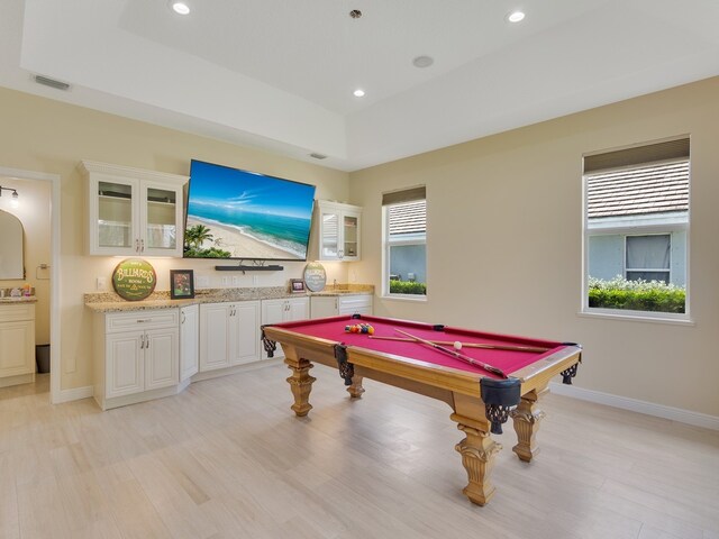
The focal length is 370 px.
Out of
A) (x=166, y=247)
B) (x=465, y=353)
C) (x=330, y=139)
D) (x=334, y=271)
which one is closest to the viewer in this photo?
(x=465, y=353)

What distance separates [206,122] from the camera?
4.02 metres

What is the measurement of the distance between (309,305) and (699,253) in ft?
13.8

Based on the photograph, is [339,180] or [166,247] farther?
[339,180]

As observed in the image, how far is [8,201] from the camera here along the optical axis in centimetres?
450

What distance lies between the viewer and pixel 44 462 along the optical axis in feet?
8.15

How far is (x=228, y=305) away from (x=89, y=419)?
5.49 feet

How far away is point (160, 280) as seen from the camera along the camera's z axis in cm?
418

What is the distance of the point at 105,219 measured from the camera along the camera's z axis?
3643mm

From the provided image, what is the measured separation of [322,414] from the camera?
129 inches

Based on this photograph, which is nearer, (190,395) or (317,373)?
(190,395)

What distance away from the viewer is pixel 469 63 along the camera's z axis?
366 cm

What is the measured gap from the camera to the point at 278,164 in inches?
205

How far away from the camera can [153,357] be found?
11.9ft

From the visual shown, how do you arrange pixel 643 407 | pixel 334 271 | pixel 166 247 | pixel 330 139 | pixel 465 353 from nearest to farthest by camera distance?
pixel 465 353, pixel 643 407, pixel 166 247, pixel 330 139, pixel 334 271

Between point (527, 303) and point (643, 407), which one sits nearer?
point (643, 407)

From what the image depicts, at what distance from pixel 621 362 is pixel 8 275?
6.82m

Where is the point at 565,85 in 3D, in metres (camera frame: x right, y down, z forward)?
(1.84, -1.64, 3.29)

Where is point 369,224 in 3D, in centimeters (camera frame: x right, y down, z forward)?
(15, -73, 591)

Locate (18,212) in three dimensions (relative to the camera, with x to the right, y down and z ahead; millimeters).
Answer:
(-4227, -703, 4574)

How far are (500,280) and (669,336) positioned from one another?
159cm

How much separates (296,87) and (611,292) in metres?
4.01

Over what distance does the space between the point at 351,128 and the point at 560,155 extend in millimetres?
2640
